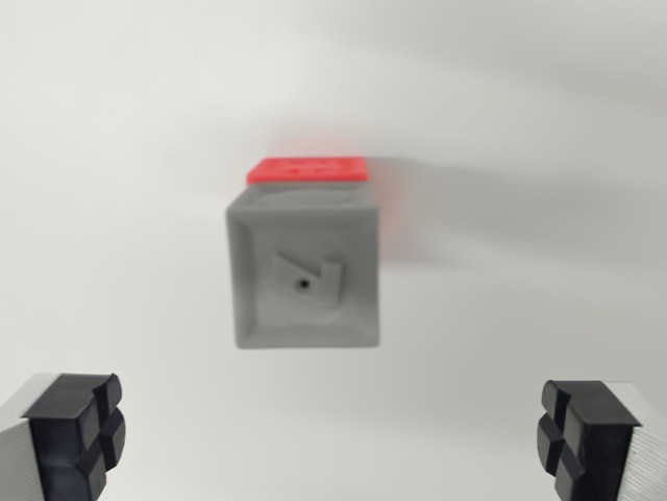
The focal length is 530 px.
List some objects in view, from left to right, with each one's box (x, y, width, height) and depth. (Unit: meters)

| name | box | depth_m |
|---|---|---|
| gray plastic cube | [227, 183, 152, 165] | 0.193 |
| red plastic block | [247, 157, 121, 27] | 0.251 |

